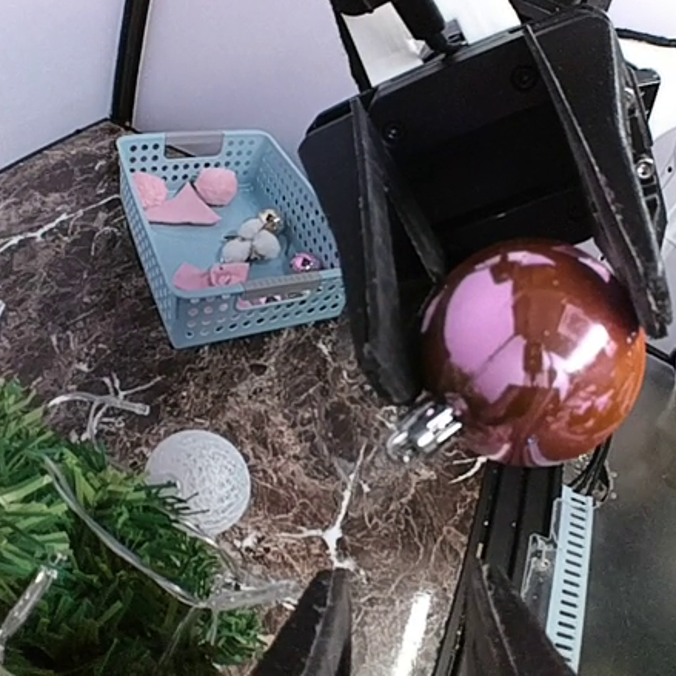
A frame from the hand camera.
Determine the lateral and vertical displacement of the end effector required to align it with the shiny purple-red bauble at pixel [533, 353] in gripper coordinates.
2.1 centimetres to the right, 4.4 centimetres up
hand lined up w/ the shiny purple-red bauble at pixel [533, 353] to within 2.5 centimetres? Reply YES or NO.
NO
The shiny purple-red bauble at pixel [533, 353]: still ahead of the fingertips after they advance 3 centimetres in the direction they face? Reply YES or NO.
NO
